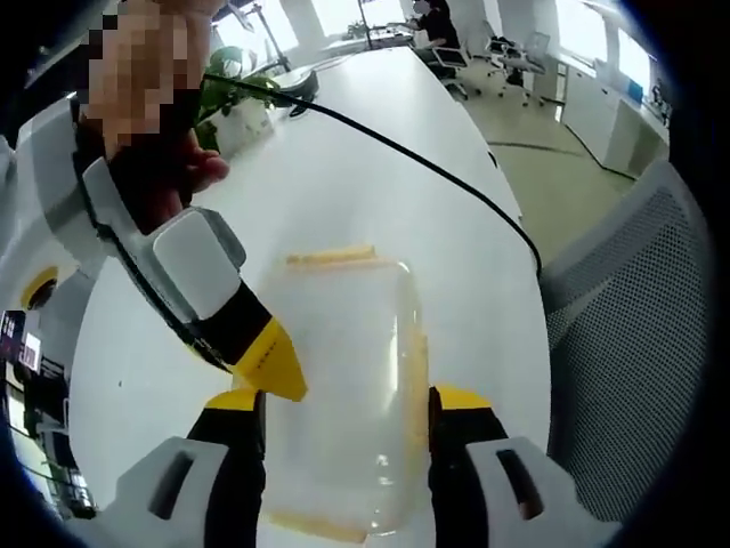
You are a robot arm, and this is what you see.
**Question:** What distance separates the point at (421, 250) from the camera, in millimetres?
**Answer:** about 228 millimetres

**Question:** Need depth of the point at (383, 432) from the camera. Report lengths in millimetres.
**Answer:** about 157 millimetres

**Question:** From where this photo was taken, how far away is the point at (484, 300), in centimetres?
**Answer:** about 18.8 centimetres

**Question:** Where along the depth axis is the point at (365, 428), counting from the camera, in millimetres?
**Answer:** about 161 millimetres

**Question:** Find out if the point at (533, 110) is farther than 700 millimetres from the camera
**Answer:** yep

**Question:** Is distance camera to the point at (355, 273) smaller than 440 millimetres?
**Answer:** yep

